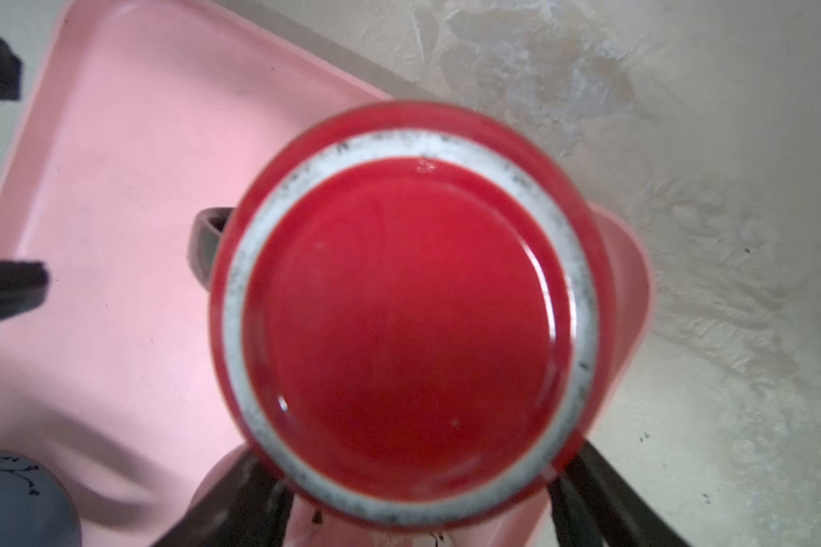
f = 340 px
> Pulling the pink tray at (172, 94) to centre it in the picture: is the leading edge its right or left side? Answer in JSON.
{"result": "right"}
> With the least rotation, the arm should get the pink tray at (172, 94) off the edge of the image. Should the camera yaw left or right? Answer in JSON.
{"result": "right"}
